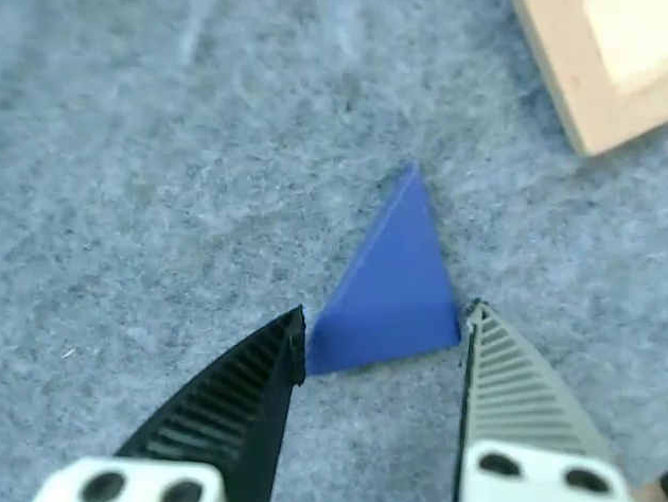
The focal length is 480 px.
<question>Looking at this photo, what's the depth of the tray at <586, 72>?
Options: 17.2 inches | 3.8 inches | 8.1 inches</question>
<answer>3.8 inches</answer>
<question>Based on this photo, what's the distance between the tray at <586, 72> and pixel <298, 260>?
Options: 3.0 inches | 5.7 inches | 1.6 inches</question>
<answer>3.0 inches</answer>
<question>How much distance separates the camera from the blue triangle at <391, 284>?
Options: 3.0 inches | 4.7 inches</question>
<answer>4.7 inches</answer>
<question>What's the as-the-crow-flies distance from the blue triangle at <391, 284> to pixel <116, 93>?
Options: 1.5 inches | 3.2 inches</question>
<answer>3.2 inches</answer>
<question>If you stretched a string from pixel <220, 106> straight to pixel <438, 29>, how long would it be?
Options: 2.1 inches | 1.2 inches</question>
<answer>2.1 inches</answer>
